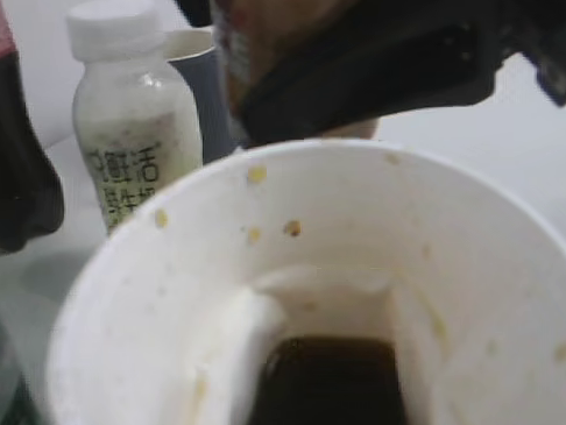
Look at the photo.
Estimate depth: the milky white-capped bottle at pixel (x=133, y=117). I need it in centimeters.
25.0 cm
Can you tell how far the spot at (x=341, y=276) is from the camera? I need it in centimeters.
10.9 cm
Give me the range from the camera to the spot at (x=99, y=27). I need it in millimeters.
240 mm
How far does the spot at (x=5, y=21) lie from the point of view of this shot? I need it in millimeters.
323 mm
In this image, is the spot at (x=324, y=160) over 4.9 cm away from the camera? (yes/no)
Yes
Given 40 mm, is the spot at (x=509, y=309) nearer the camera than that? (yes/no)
No
